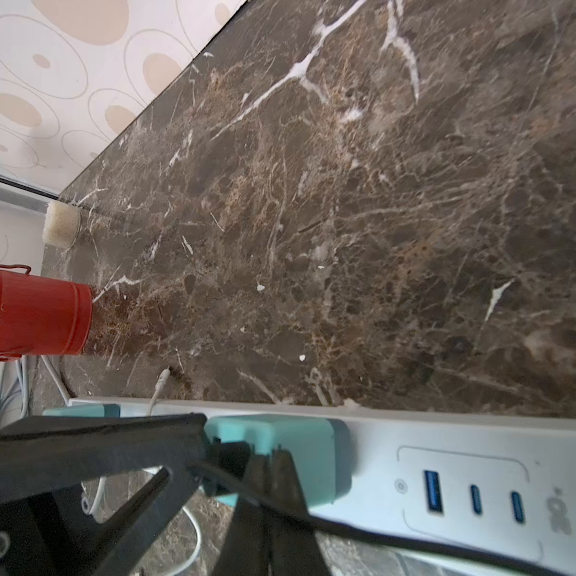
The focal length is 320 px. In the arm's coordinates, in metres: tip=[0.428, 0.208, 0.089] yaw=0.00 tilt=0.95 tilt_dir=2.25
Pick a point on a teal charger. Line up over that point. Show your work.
Teal charger: pixel (316, 438)
Spot straight below the gripper: (330, 449)
Offset right in the picture ≈ -0.004 m
Offset up in the picture ≈ 0.004 m
Picture right, in the arm's axes = (cos(yaw), sin(yaw)) = (cos(0.00), sin(0.00)) = (1.000, 0.000)
Picture up, in the arm's axes = (-sin(yaw), cos(yaw)) = (0.000, 1.000)
Move = offset right × picture right + offset up × picture up = -0.004 × (1.000, 0.000) + 0.004 × (0.000, 1.000) = (-0.004, 0.004) m
Target = tip + move = (0.428, 0.208) + (-0.004, 0.004) = (0.424, 0.212) m
Length of the move = √((-0.004)² + 0.004²) = 0.006 m
Lined up to begin with (within 0.02 m)? 0.006 < 0.02, so yes
